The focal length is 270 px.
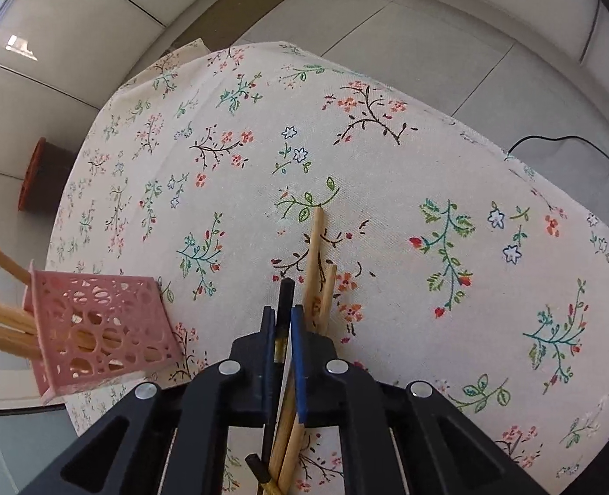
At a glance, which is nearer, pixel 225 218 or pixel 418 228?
pixel 418 228

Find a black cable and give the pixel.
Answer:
(569, 137)

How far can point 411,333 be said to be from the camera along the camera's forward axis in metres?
0.116

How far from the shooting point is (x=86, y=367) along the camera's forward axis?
0.100 meters

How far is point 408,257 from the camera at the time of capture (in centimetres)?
12.2

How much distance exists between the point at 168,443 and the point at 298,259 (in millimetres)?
107

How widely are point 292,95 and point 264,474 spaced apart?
231 millimetres

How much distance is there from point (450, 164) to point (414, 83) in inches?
15.37

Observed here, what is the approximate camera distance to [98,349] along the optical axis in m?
0.113

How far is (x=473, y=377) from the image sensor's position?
0.100 metres

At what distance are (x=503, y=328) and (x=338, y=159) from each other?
12.2 centimetres

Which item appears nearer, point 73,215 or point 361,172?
point 361,172

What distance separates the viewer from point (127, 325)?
0.141 meters

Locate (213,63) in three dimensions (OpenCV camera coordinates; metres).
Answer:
(-0.085, -0.180, 0.207)

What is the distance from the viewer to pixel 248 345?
93 mm

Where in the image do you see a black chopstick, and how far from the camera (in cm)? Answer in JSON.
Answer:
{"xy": [287, 293], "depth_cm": 12.9}

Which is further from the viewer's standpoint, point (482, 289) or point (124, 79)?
point (124, 79)

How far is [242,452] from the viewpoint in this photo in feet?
0.458

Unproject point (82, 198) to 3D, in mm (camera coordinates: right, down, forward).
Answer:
(-289, -66, 262)
